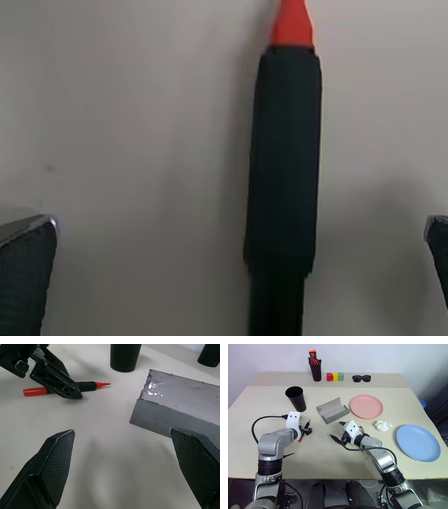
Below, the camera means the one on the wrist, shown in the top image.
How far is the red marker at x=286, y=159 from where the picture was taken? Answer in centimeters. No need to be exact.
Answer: ~10 cm
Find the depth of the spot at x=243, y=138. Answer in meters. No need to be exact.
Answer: ~0.11 m
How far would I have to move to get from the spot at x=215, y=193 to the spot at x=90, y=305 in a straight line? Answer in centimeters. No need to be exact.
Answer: ~3 cm
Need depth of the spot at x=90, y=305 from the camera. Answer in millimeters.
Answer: ~96 mm
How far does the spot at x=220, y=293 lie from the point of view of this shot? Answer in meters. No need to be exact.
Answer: ~0.10 m
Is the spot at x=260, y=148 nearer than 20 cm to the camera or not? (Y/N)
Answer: Y
